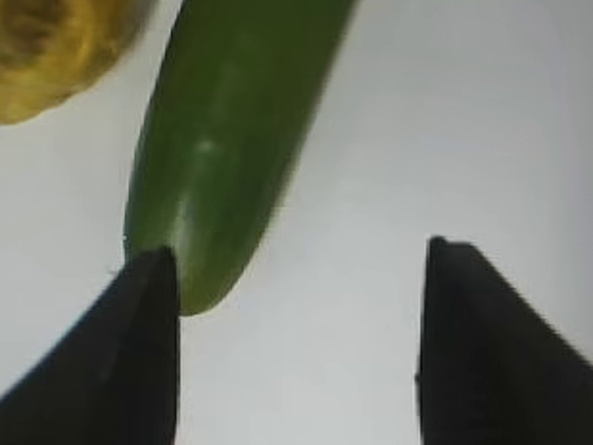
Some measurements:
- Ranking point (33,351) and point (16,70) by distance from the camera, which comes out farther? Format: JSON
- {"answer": "point (33,351)"}
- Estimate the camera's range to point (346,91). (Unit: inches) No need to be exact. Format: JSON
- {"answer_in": 12}
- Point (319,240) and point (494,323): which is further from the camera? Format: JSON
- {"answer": "point (319,240)"}
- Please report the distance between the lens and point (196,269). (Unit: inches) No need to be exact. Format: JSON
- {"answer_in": 11}
